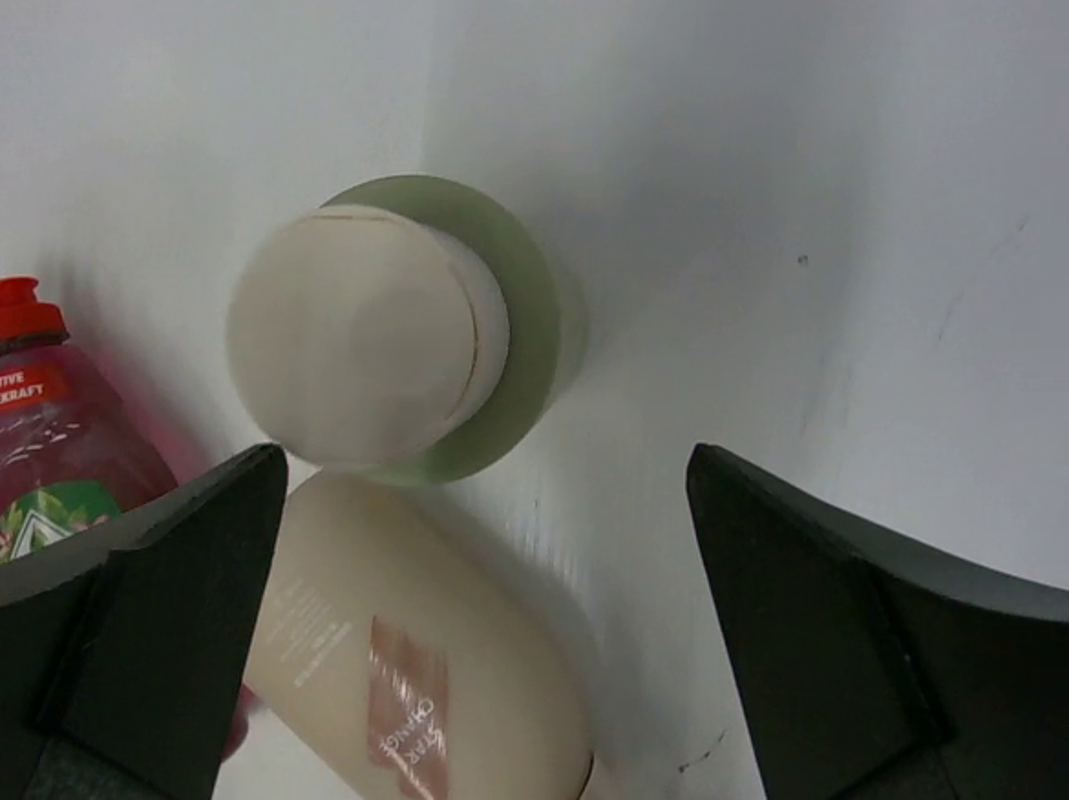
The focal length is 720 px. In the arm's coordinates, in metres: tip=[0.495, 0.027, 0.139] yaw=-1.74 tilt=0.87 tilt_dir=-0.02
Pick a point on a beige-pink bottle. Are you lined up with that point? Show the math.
Beige-pink bottle: at (393, 654)
Where the gripper would land if lowered straight down: (496, 452)
Gap right in the image: about -0.043 m
Gap up in the image: about -0.072 m
Image right, in the arm's axes = (cos(yaw), sin(yaw)) = (cos(-1.74), sin(-1.74)) = (-0.168, -0.986)
Image up, in the arm's axes = (-sin(yaw), cos(yaw)) = (0.986, -0.168)
Move = gap right * image right + gap up * image up = -0.043 * (-0.168, -0.986) + (-0.072) * (0.986, -0.168) = (-0.064, 0.054) m
New position = tip + move = (0.495, 0.027) + (-0.064, 0.054) = (0.431, 0.081) m
Distance to move = sqrt((-0.064)^2 + 0.054^2) = 0.084 m
Lined up (within 0.02 m)? 0.084 >= 0.02, so no
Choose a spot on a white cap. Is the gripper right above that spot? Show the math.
White cap: at (368, 320)
Where the gripper would land if lowered straight down: (496, 452)
Gap right in the image: about -0.013 m
Gap up in the image: about 0.028 m
Image right, in the arm's axes = (cos(yaw), sin(yaw)) = (cos(-1.74), sin(-1.74)) = (-0.168, -0.986)
Image up, in the arm's axes = (-sin(yaw), cos(yaw)) = (0.986, -0.168)
Move = gap right * image right + gap up * image up = -0.013 * (-0.168, -0.986) + 0.028 * (0.986, -0.168) = (0.030, 0.008) m
New position = tip + move = (0.495, 0.027) + (0.030, 0.008) = (0.525, 0.035) m
Distance to move = sqrt(0.030^2 + 0.008^2) = 0.031 m
Lined up (within 0.02 m)? 0.031 >= 0.02, so no
